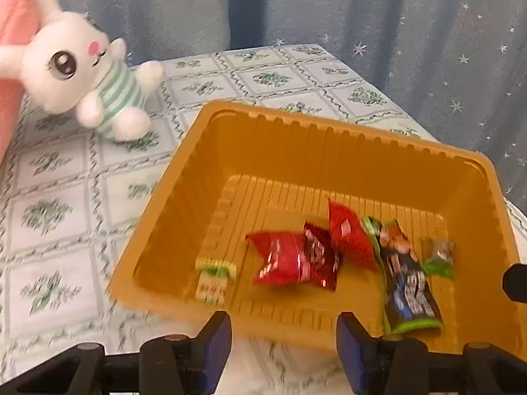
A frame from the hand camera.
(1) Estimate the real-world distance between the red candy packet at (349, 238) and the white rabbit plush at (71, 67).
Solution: around 29.6 cm
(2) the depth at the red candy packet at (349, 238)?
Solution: around 29.9 cm
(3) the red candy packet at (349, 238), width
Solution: around 2.7 cm
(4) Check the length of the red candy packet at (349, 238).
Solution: around 6.0 cm
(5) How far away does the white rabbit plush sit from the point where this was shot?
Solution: around 31.5 cm
